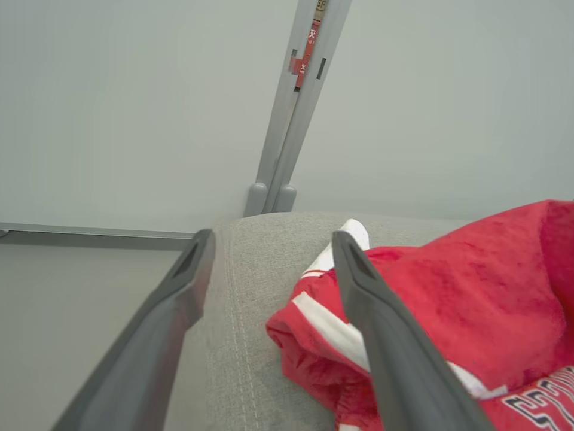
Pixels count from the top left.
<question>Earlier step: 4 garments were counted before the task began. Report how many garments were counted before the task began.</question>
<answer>4 garments were counted before the task began.</answer>
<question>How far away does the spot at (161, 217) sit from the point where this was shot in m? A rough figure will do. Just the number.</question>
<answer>0.63</answer>
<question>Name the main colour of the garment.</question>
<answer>The garment is mainly red.</answer>
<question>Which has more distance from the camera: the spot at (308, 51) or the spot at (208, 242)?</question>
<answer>spot at (308, 51)</answer>
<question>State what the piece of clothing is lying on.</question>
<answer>The piece of clothing is lying on a grey fabric-like surface.</answer>
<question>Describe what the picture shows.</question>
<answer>Two dark gripper fingers point towards a red garment with white trim on a grey fabric-like surface, with pale panels and a metal strip bearing a red label behind it.</answer>
